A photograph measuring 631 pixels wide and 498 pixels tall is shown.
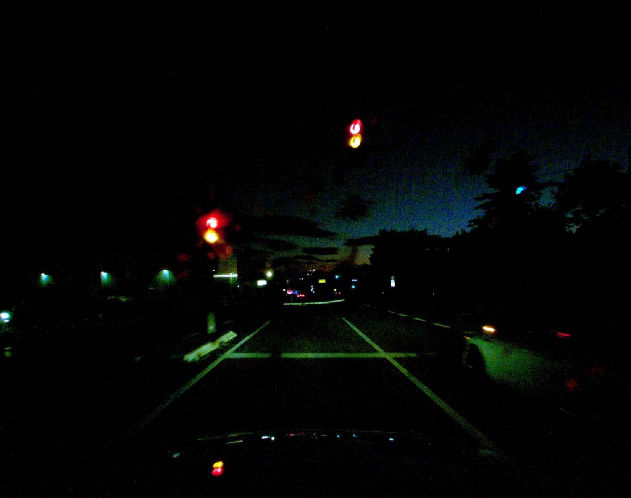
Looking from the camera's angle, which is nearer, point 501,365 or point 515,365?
point 515,365

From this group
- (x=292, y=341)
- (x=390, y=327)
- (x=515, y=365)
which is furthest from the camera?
(x=390, y=327)

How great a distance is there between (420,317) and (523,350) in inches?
568

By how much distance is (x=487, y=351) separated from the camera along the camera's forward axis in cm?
516

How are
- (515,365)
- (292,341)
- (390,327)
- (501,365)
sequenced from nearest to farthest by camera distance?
(515,365)
(501,365)
(292,341)
(390,327)

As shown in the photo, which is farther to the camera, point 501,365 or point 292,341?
point 292,341

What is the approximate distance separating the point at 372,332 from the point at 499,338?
787 cm

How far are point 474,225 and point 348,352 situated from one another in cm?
3070

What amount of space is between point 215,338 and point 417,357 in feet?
18.2

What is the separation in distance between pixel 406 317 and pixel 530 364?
14424 millimetres

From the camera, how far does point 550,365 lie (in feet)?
12.7

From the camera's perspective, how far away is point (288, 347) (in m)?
9.32

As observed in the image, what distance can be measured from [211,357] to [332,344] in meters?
3.27

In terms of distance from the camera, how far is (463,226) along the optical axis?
3707 cm

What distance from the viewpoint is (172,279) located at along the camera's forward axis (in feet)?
218

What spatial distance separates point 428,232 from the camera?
218 feet

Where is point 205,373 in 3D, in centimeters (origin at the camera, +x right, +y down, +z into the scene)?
(-196, 220, 633)

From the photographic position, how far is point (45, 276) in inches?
2608

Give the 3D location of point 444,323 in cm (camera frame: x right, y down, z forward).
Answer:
(528, 306, 1509)

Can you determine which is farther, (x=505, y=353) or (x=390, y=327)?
(x=390, y=327)

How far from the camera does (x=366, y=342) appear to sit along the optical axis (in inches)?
391

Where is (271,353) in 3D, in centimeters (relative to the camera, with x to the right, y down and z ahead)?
(-104, 241, 841)

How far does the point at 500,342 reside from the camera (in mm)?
4853
